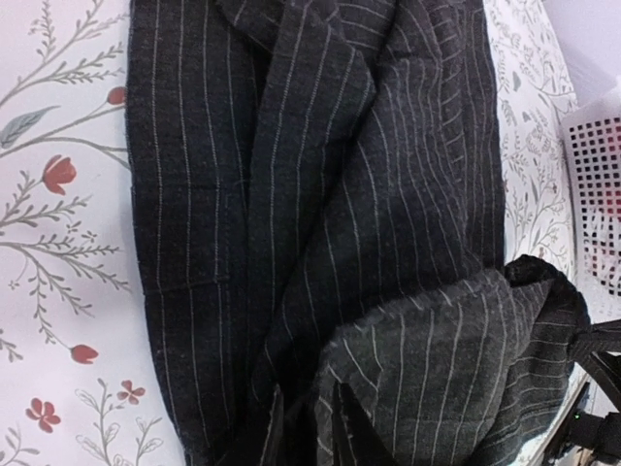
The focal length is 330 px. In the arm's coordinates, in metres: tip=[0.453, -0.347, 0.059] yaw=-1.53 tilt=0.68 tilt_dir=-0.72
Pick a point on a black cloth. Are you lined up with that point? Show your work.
Black cloth: pixel (313, 138)
Going straight down, the gripper lands at: (265, 359)
Offset right in the image ≈ 0.023 m
Offset up in the image ≈ 0.092 m
Image right, in the arm's axes = (cos(yaw), sin(yaw)) = (cos(-1.53), sin(-1.53)) = (0.041, -0.999)
Image up, in the arm's axes = (-sin(yaw), cos(yaw)) = (0.999, 0.041)
Move = offset right * image right + offset up * image up = 0.023 * (0.041, -0.999) + 0.092 * (0.999, 0.041) = (0.093, -0.019) m
Goal = tip + move = (0.453, -0.347) + (0.093, -0.019) = (0.546, -0.366) m
Length of the move = sqrt(0.093^2 + (-0.019)^2) = 0.095 m
Lined up (within 0.02 m)? 0.095 >= 0.02, so no
